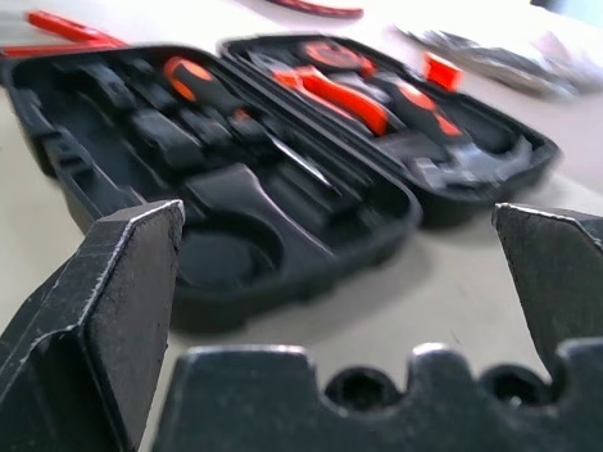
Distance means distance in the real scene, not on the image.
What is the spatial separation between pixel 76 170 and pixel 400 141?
0.579 ft

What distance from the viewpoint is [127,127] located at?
0.27 m

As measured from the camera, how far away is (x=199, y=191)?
8.74 inches

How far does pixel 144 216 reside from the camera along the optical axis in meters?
0.08

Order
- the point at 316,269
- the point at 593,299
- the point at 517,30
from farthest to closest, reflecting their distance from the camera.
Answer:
the point at 517,30 > the point at 316,269 > the point at 593,299

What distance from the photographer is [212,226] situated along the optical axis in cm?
21.6

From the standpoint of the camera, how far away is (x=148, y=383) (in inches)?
3.04

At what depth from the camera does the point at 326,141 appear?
10.86 inches

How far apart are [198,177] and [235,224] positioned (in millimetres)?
32

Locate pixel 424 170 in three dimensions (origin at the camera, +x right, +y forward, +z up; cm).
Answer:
(6.5, 26.8, 3.0)

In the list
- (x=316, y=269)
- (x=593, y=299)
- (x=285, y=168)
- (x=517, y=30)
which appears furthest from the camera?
(x=517, y=30)

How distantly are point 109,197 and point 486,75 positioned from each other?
1.538 ft

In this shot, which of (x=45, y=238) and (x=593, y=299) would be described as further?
(x=45, y=238)

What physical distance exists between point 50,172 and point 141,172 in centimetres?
4.0

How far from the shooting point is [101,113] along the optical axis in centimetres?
28.4

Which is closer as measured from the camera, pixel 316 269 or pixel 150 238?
pixel 150 238

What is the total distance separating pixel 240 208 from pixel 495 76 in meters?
0.43

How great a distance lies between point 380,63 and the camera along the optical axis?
415mm

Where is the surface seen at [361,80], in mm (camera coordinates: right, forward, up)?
(45, 377, 110)

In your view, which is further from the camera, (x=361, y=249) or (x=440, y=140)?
(x=440, y=140)

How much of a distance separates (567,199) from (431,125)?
4.32 inches

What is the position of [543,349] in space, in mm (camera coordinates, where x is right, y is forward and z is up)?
(40, 84, -21)

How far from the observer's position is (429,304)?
0.774ft
